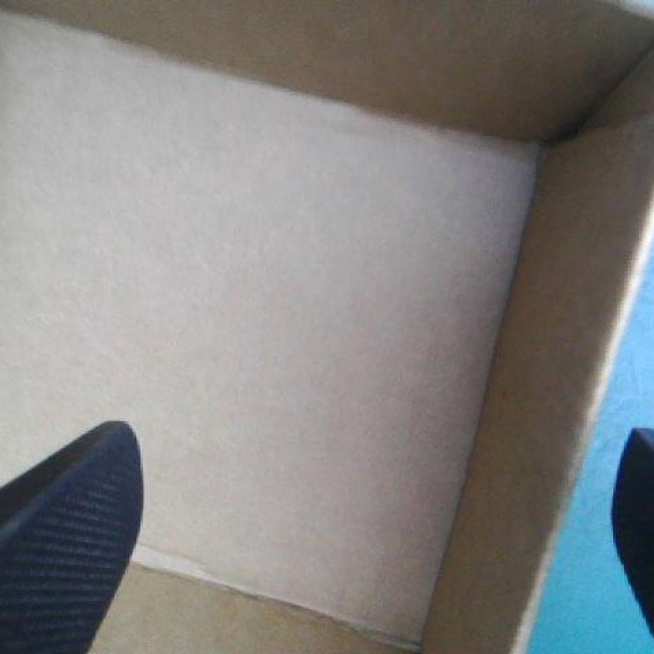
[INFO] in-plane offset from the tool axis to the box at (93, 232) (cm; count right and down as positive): (-10.3, -0.7)
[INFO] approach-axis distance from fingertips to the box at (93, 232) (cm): 13.6
